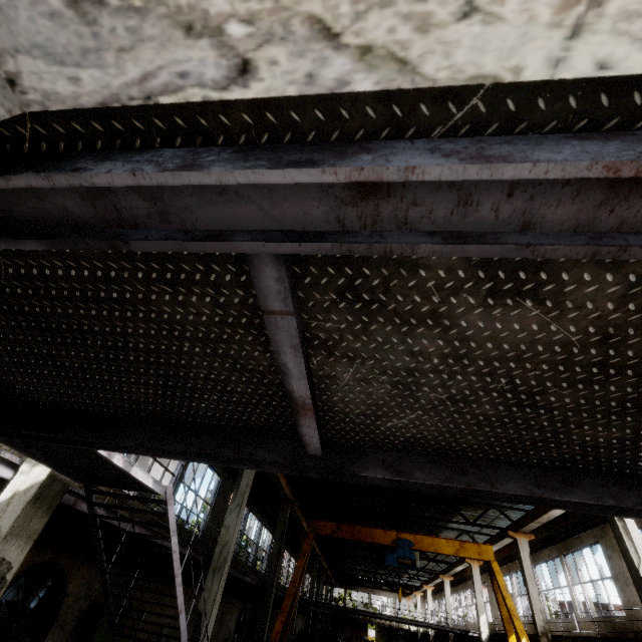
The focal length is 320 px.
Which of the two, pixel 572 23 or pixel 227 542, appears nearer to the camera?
pixel 572 23

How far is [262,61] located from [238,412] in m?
1.96

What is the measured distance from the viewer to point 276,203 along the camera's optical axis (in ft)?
2.98

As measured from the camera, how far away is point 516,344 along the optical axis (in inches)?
52.3

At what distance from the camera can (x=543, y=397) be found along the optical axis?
61.6 inches

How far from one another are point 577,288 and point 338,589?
257 ft

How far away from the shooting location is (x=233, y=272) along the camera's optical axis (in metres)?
1.26

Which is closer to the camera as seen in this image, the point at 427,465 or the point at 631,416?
the point at 631,416

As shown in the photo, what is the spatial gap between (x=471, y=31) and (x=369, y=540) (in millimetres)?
20235

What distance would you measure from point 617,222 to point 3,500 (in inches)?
248

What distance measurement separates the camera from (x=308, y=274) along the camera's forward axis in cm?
122

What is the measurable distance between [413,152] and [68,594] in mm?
12124

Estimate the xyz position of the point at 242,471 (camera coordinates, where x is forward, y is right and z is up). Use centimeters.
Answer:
(1196, -293, -563)

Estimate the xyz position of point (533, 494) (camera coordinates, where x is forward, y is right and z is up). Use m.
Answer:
(2.03, 1.34, -1.09)

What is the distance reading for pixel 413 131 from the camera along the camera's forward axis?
83cm

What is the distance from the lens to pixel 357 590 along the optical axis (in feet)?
180

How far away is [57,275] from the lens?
1430mm

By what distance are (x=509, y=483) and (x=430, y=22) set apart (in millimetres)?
2412

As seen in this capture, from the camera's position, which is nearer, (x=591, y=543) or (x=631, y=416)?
(x=631, y=416)

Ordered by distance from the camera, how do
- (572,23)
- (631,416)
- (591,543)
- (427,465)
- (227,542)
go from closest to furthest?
1. (572,23)
2. (631,416)
3. (427,465)
4. (227,542)
5. (591,543)

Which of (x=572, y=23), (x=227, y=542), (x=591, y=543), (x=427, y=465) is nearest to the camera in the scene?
(x=572, y=23)

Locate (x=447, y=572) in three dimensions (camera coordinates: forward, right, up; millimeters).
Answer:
(28797, 11384, -22543)

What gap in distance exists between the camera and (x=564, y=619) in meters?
17.2
